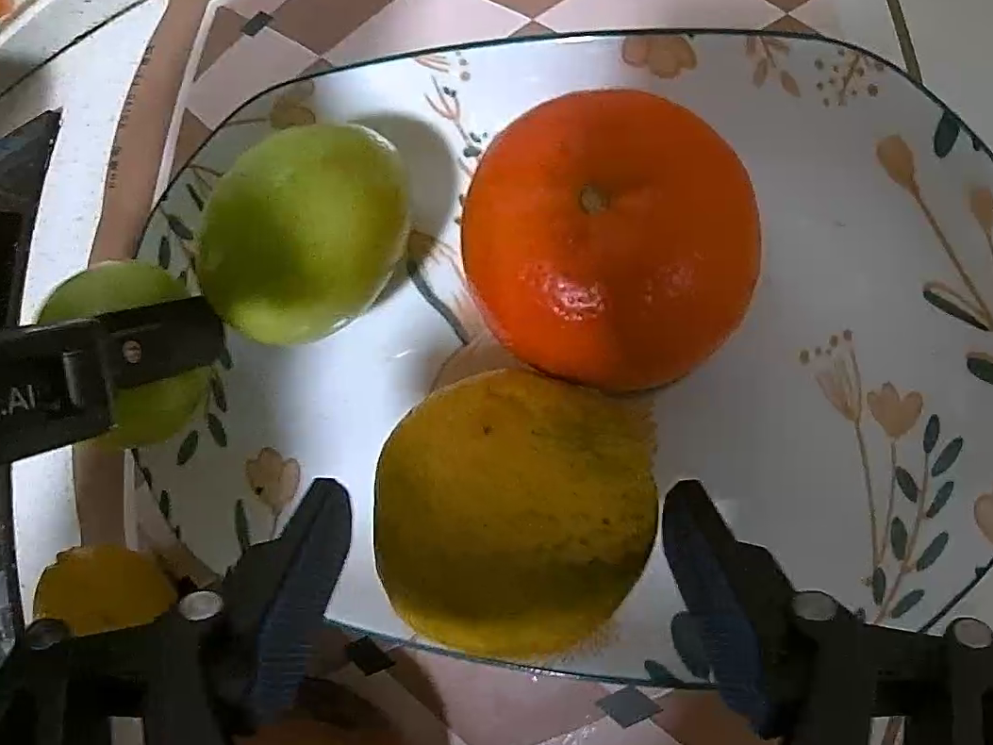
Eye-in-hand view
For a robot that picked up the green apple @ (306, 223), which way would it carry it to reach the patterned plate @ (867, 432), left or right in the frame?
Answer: Right.
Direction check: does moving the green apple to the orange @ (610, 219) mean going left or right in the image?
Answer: Right.
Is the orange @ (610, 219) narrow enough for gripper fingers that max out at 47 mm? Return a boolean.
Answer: False
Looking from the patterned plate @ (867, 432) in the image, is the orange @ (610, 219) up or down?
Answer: Up.
